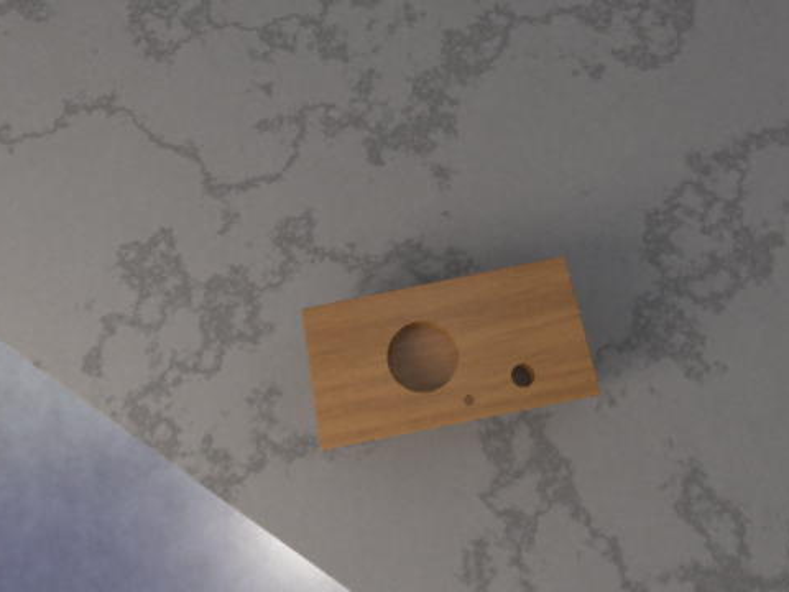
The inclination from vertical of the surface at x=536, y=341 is 90 deg.
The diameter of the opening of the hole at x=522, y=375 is 1.3 cm.
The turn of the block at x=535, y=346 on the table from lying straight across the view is 10 deg.
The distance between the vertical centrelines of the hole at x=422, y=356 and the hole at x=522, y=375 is 5.7 cm.
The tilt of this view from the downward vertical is 15 deg.
